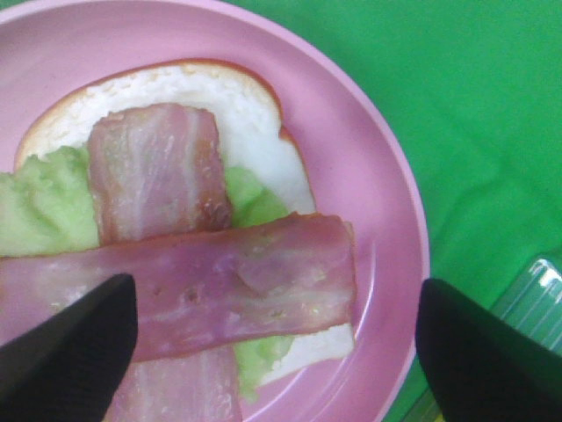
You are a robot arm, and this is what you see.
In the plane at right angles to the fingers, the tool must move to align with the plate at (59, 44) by 0.072 m left and 0.067 m up.
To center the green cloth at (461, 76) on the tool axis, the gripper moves 0.079 m right and 0.052 m up.
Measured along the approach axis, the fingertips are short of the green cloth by 0.092 m.
